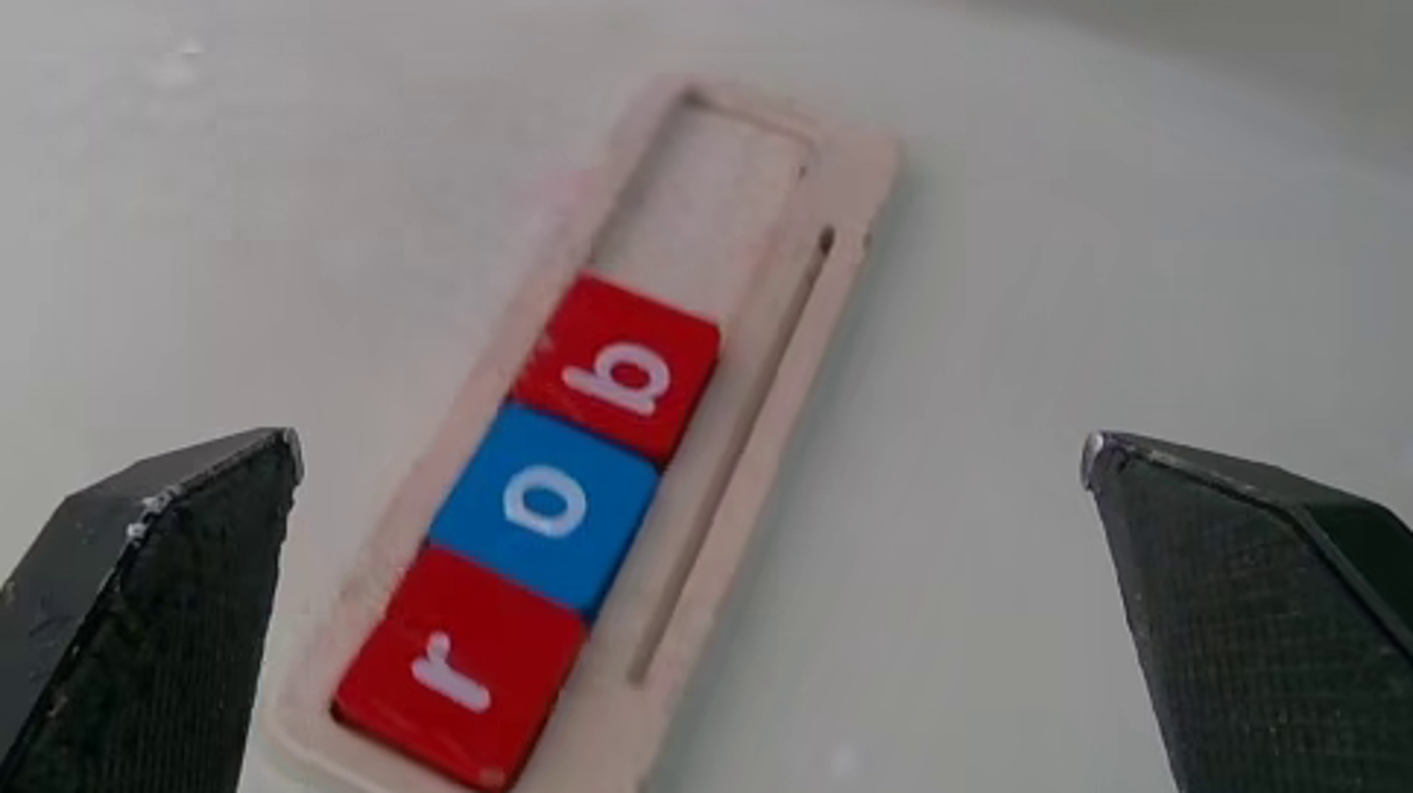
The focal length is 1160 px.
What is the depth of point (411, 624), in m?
0.194
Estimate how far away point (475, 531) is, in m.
0.203
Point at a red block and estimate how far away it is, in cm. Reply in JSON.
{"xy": [621, 364], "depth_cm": 22.1}
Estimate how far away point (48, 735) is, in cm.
6.1
